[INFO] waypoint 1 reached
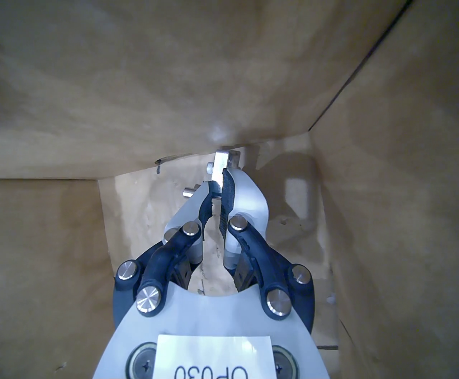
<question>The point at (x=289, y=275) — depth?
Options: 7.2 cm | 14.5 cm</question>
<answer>7.2 cm</answer>
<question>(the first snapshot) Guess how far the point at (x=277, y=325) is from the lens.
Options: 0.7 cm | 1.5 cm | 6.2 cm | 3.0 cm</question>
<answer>6.2 cm</answer>
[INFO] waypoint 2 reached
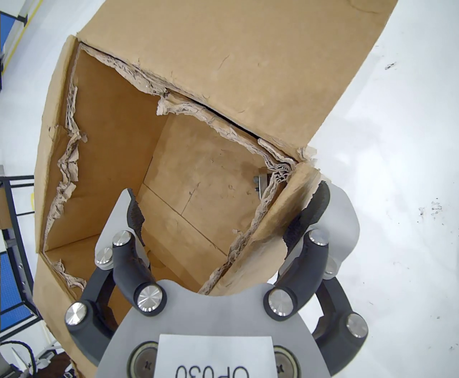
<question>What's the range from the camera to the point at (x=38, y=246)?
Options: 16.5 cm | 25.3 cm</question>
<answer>25.3 cm</answer>
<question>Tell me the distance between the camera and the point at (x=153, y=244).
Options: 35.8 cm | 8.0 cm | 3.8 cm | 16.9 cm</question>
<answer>35.8 cm</answer>
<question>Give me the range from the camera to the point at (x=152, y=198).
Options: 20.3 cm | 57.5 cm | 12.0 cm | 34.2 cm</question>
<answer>34.2 cm</answer>
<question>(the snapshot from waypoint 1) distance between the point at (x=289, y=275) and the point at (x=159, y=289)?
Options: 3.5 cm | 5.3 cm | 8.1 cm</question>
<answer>5.3 cm</answer>
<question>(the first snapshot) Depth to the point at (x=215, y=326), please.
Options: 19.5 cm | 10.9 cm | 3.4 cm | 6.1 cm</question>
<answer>6.1 cm</answer>
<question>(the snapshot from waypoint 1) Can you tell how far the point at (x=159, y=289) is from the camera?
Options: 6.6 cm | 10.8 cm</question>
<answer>6.6 cm</answer>
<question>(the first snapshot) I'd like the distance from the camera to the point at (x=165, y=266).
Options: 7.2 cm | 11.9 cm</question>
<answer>7.2 cm</answer>
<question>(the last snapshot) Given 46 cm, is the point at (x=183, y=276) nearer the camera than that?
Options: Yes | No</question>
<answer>Yes</answer>
